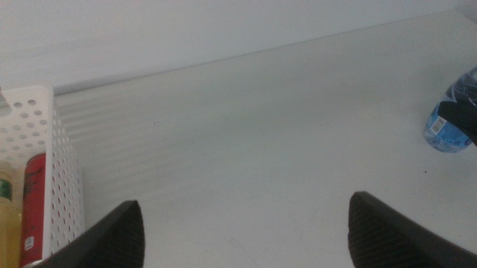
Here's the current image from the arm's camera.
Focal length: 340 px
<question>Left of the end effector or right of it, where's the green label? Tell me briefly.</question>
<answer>Looks like left.</answer>
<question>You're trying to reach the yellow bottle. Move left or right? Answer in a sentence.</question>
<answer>That's left.</answer>
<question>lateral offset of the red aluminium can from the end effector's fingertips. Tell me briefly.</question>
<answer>About 24.8 centimeters left.</answer>
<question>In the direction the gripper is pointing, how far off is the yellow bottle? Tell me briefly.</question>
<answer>Roughly 21.6 centimeters.</answer>
